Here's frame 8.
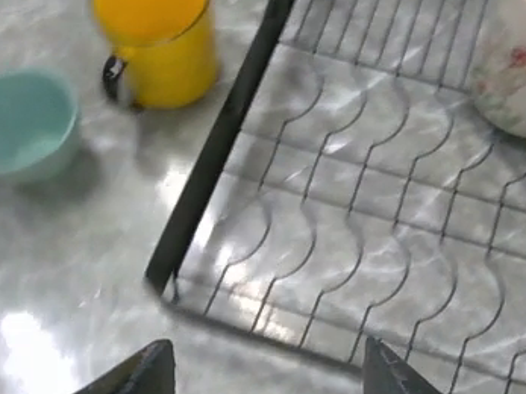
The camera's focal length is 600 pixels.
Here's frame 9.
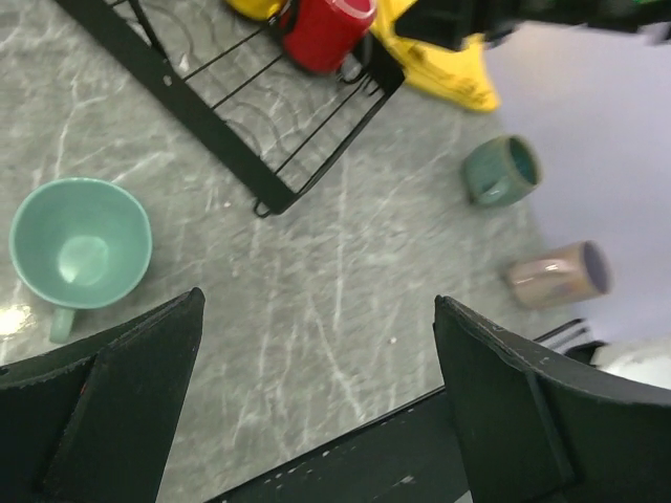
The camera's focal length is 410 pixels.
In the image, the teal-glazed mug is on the left.
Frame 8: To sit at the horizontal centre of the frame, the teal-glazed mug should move right.
